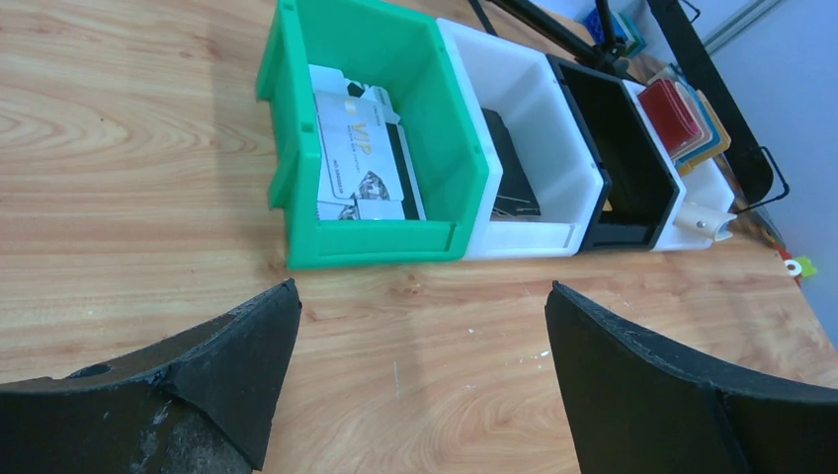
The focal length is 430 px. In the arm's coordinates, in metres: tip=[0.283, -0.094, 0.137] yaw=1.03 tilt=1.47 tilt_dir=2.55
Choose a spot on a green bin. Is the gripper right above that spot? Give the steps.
Green bin: at (395, 242)
Going straight down, the gripper lands at: (321, 377)
Error right in the picture ≈ 0.024 m
Error up in the picture ≈ 0.076 m
Picture right, in the arm's axes = (cos(yaw), sin(yaw)) = (cos(1.03), sin(1.03)) = (0.515, 0.857)
Picture up, in the arm's axes = (-sin(yaw), cos(yaw)) = (-0.857, 0.515)
Move = error right × picture right + error up × picture up = 0.024 × (0.515, 0.857) + 0.076 × (-0.857, 0.515) = (-0.053, 0.060) m
Goal = tip + move = (0.283, -0.094) + (-0.053, 0.060) = (0.230, -0.034) m
Length of the move = √((-0.053)² + 0.060²) = 0.080 m
Lined up (within 0.02 m)? 0.080 ≥ 0.02, so no
